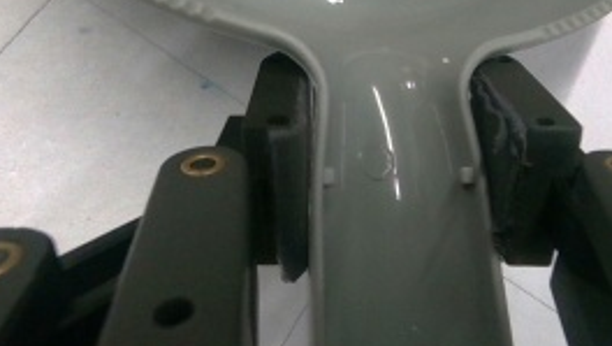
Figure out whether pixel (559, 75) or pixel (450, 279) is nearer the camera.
Pixel (450, 279).
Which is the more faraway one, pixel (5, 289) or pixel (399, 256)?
Pixel (399, 256).
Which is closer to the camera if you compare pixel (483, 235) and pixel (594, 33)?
Pixel (483, 235).
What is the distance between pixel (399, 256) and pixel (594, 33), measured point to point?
104 mm.
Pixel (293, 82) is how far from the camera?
92 mm.
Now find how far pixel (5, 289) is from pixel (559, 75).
137 mm.
